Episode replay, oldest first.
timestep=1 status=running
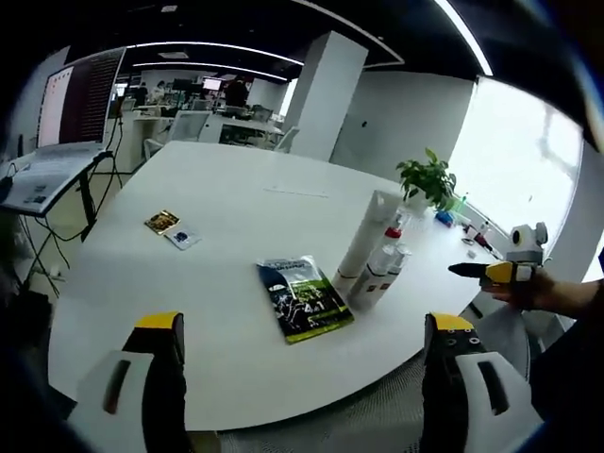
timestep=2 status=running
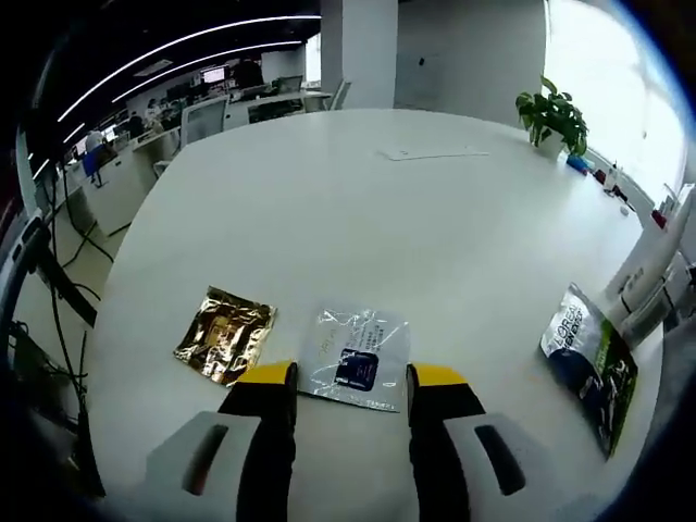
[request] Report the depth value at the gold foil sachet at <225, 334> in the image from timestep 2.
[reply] 13.5 cm
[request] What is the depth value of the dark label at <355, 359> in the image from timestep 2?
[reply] 12.8 cm
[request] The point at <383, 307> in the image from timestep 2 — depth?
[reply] 15.5 cm
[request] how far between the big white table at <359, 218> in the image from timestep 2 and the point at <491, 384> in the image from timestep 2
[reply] 18.7 cm
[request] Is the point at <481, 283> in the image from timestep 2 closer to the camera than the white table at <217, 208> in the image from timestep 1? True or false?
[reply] true
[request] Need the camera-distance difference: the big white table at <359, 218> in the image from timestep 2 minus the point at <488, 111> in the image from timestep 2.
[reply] -160.6 cm
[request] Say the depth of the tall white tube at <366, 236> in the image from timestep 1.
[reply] 28.7 cm
